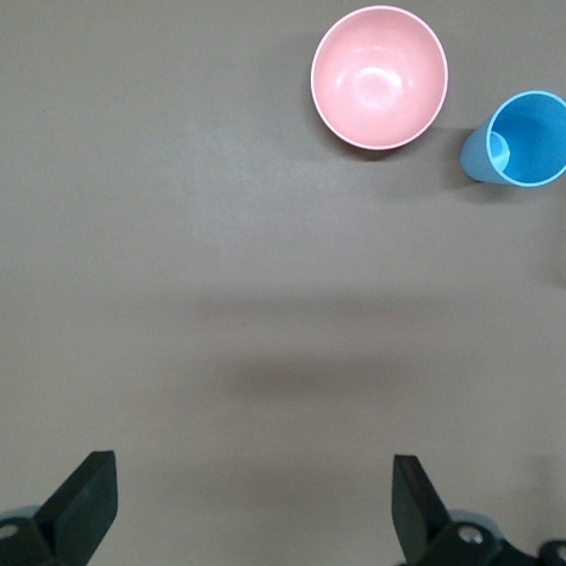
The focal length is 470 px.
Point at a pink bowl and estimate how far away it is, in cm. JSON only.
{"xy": [379, 69], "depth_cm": 49.6}
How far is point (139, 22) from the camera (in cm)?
50.5
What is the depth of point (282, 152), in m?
0.524
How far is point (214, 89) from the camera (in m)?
0.515
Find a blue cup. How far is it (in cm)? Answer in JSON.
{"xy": [525, 145], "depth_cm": 48.7}
